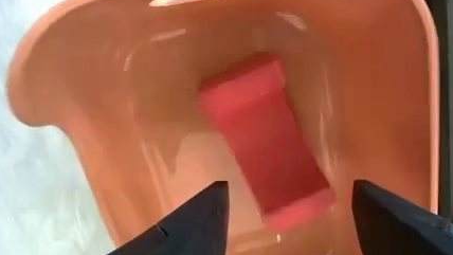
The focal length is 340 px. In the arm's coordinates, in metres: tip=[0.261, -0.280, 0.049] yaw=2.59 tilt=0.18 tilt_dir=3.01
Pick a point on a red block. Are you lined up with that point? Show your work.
Red block: pixel (268, 143)
Spot straight below the gripper: (275, 156)
Gap right in the picture ≈ -0.003 m
Gap up in the picture ≈ 0.006 m
Picture right, in the arm's axes = (cos(yaw), sin(yaw)) = (cos(2.59), sin(2.59)) = (-0.852, 0.524)
Picture up, in the arm's axes = (-sin(yaw), cos(yaw)) = (-0.524, -0.852)
Move = gap right · picture right + gap up · picture up = -0.003 · (-0.852, 0.524) + 0.006 · (-0.524, -0.852) = (-0.001, -0.007) m
Target = tip + move = (0.261, -0.280) + (-0.001, -0.007) = (0.260, -0.287) m
Length of the move = √((-0.001)² + (-0.007)²) = 0.007 m
Lined up (within 0.02 m)? 0.007 < 0.02, so yes
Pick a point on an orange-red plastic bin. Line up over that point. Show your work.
Orange-red plastic bin: pixel (395, 90)
Spot straight below the gripper: (275, 156)
Gap right in the picture ≈ 0.037 m
Gap up in the picture ≈ 0.031 m
Picture right, in the arm's axes = (cos(yaw), sin(yaw)) = (cos(2.59), sin(2.59)) = (-0.852, 0.524)
Picture up, in the arm's axes = (-sin(yaw), cos(yaw)) = (-0.524, -0.852)
Move = gap right · picture right + gap up · picture up = 0.037 · (-0.852, 0.524) + 0.031 · (-0.524, -0.852) = (-0.048, -0.007) m
Target = tip + move = (0.261, -0.280) + (-0.048, -0.007) = (0.213, -0.287) m
Length of the move = √((-0.048)² + (-0.007)²) = 0.049 m
Lined up to begin with (within 0.02 m)? 0.049 ≥ 0.02, so no
